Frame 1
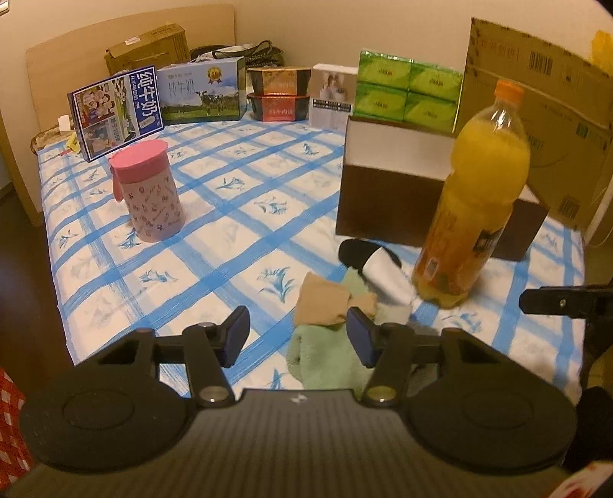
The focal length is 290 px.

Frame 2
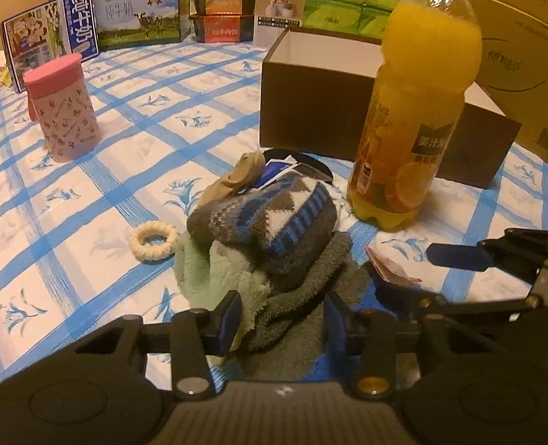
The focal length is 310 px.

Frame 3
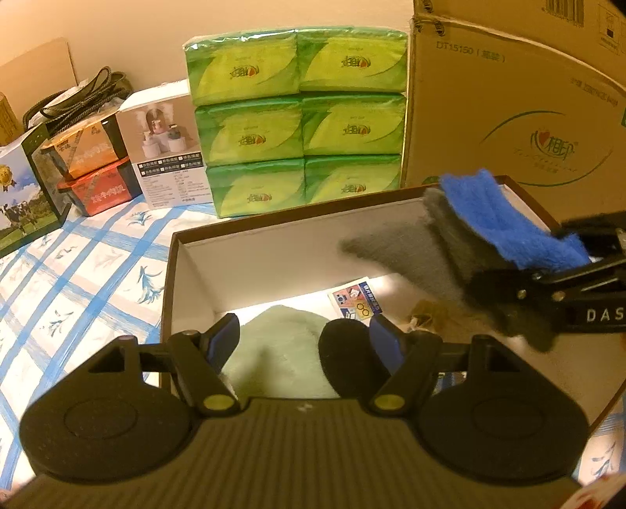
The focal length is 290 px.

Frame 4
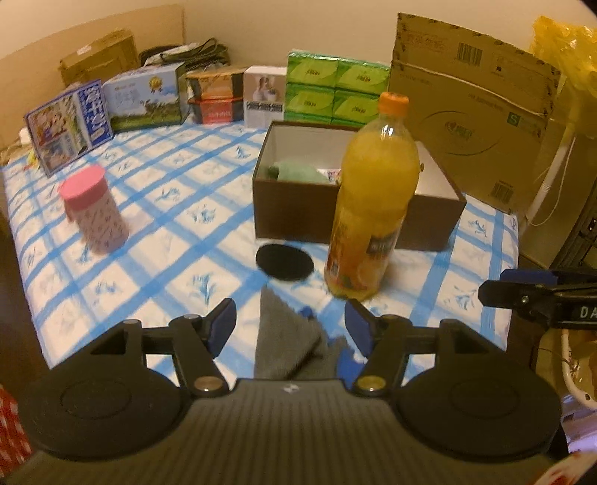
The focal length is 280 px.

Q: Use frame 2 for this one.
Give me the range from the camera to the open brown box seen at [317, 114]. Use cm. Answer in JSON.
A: {"answer_cm": 34.6}
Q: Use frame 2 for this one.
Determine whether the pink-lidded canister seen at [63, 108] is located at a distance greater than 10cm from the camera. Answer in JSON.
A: {"answer": true}
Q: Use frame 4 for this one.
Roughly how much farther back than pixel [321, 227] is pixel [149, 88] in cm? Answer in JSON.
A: {"answer_cm": 28.7}
